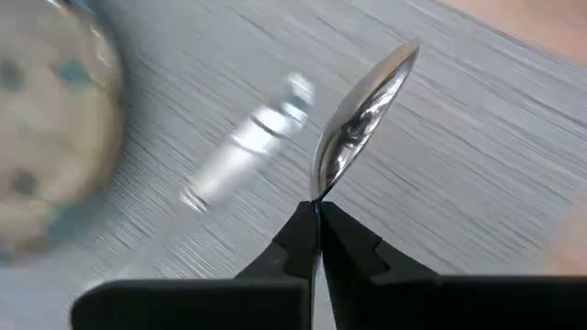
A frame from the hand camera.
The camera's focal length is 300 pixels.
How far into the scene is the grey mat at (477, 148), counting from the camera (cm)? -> It's about 16.5 cm away.
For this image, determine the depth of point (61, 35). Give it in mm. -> I'd say 209 mm.
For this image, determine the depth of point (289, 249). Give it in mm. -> Depth: 69 mm.
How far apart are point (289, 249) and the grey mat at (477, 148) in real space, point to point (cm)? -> The distance is about 14.5 cm.
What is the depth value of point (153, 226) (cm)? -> About 20.1 cm.
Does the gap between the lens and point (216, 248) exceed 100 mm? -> yes
